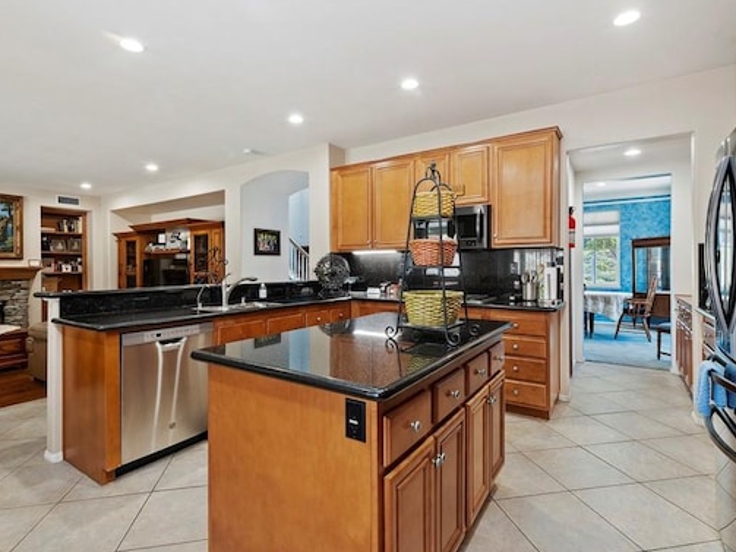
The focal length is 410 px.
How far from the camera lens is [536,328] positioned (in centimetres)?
340

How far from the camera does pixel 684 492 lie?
2328 millimetres

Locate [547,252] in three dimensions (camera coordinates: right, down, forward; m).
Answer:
(1.75, -0.23, 4.00)

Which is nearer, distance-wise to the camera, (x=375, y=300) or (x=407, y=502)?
(x=407, y=502)

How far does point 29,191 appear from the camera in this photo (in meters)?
7.13

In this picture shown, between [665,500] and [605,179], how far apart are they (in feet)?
15.5

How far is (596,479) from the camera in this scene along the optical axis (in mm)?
2474

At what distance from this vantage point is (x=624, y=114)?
3556mm

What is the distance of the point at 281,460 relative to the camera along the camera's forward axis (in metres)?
1.37

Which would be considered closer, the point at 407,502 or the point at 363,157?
the point at 407,502

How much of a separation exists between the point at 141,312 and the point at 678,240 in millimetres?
6257

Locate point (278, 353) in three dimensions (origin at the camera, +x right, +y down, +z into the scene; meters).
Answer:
(-0.35, 0.30, 1.56)

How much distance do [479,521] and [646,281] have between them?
8.07 meters

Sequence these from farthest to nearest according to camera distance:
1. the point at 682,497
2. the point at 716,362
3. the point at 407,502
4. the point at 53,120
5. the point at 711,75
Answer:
the point at 53,120, the point at 711,75, the point at 682,497, the point at 716,362, the point at 407,502

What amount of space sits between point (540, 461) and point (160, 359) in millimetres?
2579

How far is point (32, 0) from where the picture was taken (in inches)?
86.3

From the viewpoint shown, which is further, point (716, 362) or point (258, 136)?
point (258, 136)

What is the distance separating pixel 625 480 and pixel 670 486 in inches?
8.9

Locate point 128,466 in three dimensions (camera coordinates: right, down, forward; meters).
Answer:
(-1.52, 1.20, 2.54)

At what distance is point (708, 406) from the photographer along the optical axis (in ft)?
5.63

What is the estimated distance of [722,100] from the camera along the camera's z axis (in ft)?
10.5

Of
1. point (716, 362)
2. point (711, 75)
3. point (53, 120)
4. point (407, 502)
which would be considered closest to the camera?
point (407, 502)

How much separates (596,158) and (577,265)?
1340mm
